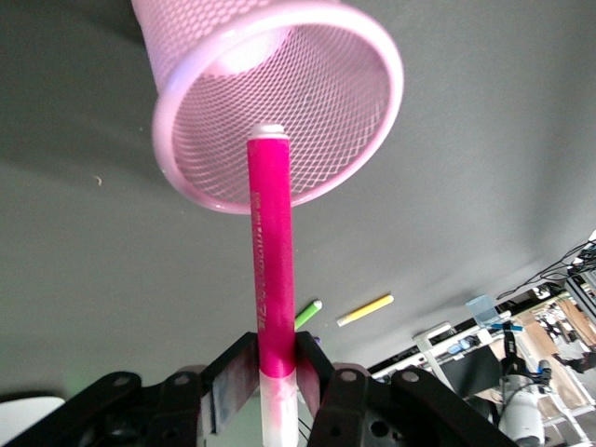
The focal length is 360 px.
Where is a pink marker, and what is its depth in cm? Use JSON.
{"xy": [267, 142], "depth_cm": 11.6}
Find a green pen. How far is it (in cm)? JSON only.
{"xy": [315, 306], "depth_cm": 61.3}
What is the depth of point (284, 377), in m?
0.140
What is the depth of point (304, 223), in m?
0.385
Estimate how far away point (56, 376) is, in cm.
48.3
